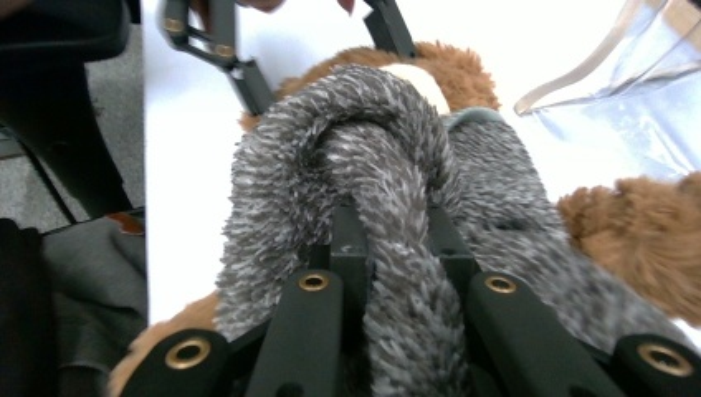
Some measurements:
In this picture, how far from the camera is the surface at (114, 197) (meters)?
0.468 m
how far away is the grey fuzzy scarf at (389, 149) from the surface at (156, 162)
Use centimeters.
23.4 cm
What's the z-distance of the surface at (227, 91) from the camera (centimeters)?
30.1 cm
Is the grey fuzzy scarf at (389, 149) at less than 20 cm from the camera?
Yes
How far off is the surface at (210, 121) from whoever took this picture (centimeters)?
28.6 cm
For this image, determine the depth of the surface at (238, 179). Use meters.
0.093 m
